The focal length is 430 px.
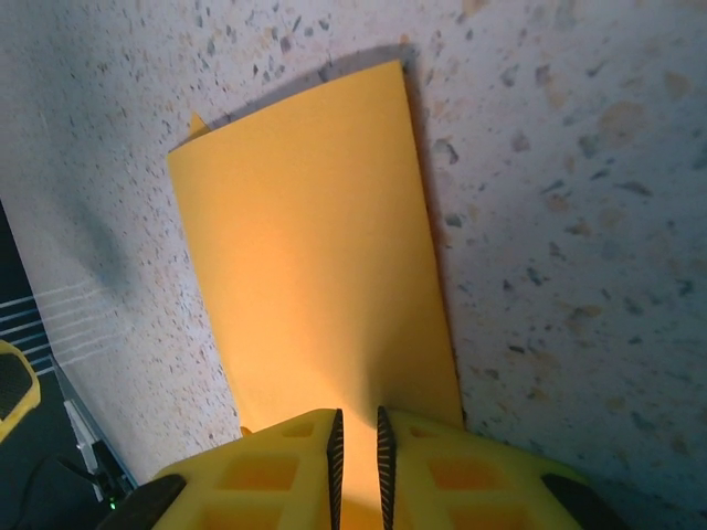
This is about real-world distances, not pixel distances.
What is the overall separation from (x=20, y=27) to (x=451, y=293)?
0.880ft

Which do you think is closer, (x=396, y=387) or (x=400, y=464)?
(x=400, y=464)

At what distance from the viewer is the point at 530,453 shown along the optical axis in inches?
2.69

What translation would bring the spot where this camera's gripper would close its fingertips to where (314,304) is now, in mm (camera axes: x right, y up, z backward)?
(-11, 27, -4)

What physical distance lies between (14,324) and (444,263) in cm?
67.7

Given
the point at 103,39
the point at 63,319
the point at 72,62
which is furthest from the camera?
the point at 63,319

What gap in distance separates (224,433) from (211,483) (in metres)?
0.122

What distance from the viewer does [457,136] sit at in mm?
63

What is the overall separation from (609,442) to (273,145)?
0.260 feet

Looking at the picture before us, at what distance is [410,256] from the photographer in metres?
0.074

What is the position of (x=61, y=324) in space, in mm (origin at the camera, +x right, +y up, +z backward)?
(-298, -55, -435)

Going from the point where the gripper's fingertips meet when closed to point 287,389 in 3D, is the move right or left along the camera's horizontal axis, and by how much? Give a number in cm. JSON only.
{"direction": "left", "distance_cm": 2.0}

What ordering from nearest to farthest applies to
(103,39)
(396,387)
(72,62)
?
(396,387) → (103,39) → (72,62)

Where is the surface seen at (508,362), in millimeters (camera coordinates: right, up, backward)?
(24, -15, -68)

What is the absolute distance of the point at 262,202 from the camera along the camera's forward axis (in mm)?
100

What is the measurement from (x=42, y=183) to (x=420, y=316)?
0.321 meters

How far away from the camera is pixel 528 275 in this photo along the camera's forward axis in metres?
0.061

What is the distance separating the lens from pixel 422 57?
63 millimetres

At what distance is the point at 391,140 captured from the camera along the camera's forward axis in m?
0.070

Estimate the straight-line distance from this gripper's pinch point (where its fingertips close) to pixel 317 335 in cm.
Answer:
2.3

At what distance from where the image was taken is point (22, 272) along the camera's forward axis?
1.774ft

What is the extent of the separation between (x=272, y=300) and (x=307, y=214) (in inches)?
1.20

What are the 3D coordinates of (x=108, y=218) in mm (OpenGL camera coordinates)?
(-116, 24, -202)

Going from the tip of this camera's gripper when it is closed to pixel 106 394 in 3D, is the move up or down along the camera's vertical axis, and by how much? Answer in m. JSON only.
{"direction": "down", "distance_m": 0.069}

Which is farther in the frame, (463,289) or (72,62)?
(72,62)

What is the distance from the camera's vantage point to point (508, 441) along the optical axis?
0.237ft

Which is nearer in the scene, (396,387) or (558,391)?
(558,391)
